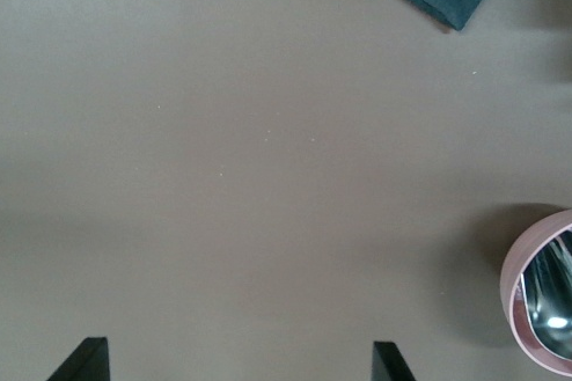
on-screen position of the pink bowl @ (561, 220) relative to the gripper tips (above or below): above
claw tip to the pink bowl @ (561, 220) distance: 433 mm
